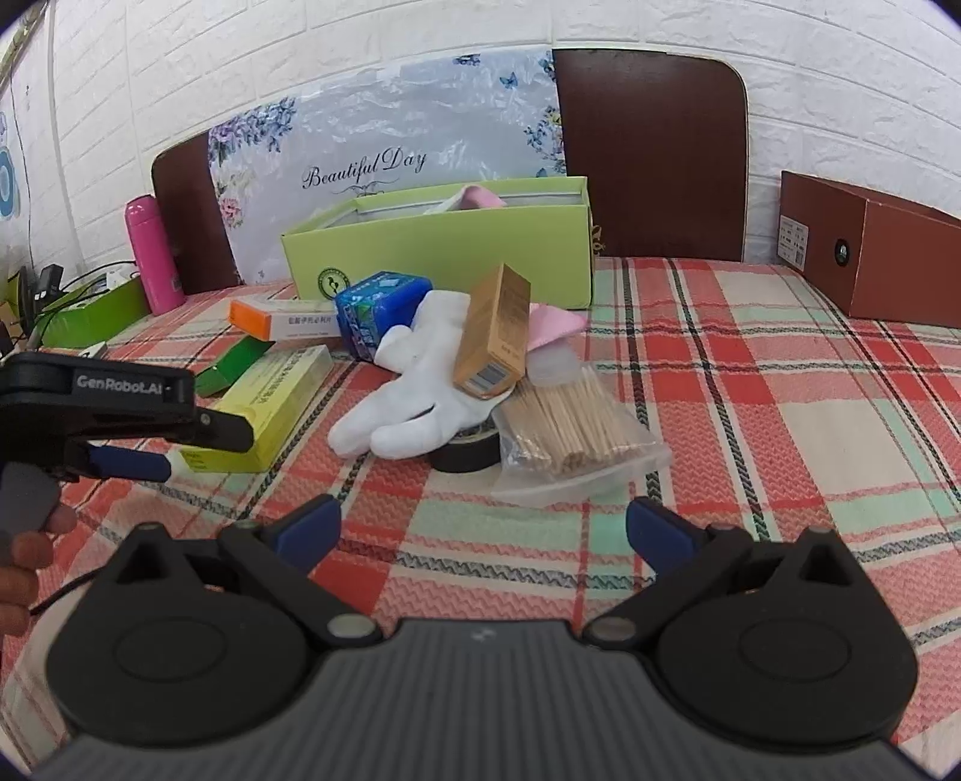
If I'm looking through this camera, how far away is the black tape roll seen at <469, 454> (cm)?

Estimated at 21.8cm.

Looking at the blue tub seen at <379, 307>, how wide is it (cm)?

7.1cm wide.

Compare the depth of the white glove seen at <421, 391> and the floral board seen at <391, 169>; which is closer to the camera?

Going with the white glove.

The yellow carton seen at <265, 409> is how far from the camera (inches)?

Depth: 10.0in.

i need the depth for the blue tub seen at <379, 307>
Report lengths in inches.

Roughly 11.4in.

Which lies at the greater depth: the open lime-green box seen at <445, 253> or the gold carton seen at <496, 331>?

I think the open lime-green box.

